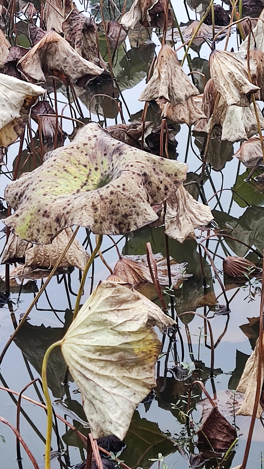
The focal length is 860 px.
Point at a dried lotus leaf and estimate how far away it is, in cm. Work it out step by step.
Position in the image: (113, 355)
Edge pixels: (106, 434), (119, 284)
Size in the image = √((119 - 106)² + (434 - 284)²) = 151 px
Physical size ≈ 30.2 cm
Distance = focal length × physical size / size in the image = 860 × 30.2 / 151 = 172.0 cm
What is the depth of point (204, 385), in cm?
254.1
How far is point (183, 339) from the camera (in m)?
2.751
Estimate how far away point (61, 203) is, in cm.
182.7
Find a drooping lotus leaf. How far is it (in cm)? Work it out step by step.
Position in the image: (92, 187)
Edge pixels: (12, 206), (186, 166)
Size in the image = √((186 - 12)² + (206 - 166)²) = 179 px
Physical size ≈ 39.1 cm
Distance = focal length × physical size / size in the image = 860 × 39.1 / 179 = 187.9 cm
